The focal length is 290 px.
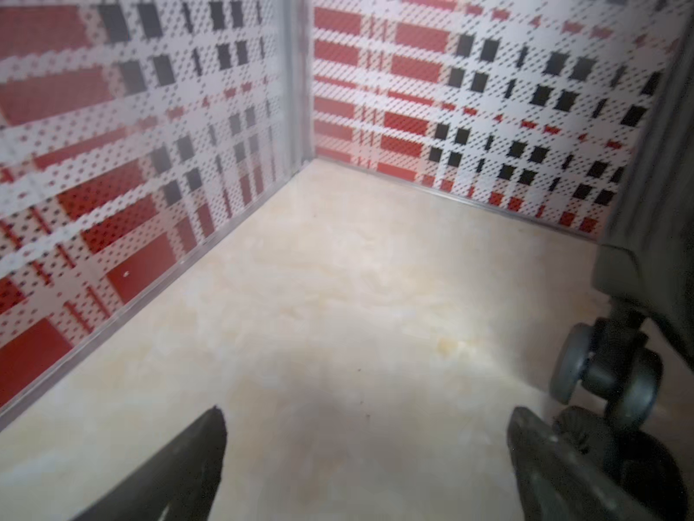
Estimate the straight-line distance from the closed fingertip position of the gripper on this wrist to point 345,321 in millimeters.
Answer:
166

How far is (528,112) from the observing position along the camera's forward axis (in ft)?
1.247

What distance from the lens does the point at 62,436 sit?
20.5 cm

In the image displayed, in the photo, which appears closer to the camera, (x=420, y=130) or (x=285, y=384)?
(x=285, y=384)

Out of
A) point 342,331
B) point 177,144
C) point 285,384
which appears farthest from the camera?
point 177,144

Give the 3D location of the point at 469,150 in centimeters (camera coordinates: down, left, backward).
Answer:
(-15.7, -18.8, -43.5)

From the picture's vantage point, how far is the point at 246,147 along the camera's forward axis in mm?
396

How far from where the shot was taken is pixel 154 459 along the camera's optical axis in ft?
0.243

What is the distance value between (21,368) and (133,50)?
9.90 inches

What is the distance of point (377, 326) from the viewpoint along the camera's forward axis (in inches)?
10.17

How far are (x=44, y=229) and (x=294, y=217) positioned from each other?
233mm

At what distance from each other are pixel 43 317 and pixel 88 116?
0.151m

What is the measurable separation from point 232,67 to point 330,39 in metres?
0.158

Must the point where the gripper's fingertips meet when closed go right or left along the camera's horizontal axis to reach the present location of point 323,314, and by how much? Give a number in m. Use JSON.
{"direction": "left", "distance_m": 0.026}

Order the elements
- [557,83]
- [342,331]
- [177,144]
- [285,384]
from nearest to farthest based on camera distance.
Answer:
[285,384]
[342,331]
[177,144]
[557,83]

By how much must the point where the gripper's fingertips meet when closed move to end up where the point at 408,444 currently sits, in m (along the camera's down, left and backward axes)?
(0.070, -0.038, -0.105)

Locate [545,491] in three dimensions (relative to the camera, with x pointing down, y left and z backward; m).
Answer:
(0.057, -0.053, -0.075)

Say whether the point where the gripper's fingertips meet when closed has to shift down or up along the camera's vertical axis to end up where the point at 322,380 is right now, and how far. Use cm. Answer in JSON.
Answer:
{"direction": "down", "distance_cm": 3.6}

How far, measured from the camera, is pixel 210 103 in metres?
0.335

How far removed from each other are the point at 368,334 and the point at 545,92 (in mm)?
372

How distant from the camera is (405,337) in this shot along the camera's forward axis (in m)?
0.252

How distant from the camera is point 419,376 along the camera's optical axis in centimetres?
22.8

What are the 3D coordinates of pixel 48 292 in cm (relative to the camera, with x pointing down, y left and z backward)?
(2.3, 23.4, -24.2)

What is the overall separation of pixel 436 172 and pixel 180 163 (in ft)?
1.184

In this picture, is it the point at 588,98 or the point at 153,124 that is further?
the point at 588,98

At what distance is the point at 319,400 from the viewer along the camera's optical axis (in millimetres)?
214
